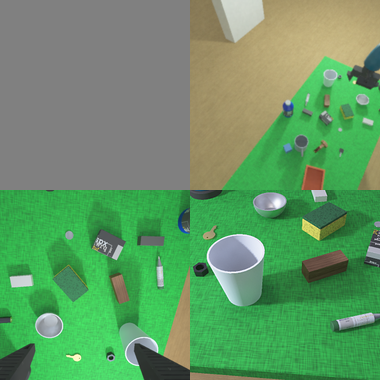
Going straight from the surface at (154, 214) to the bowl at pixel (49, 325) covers 0.441m.
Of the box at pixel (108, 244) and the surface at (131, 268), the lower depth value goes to the box at pixel (108, 244).
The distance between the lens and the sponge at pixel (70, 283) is 0.398m.
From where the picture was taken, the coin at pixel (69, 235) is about 0.401m away.
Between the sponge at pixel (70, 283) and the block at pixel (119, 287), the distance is 0.138m.
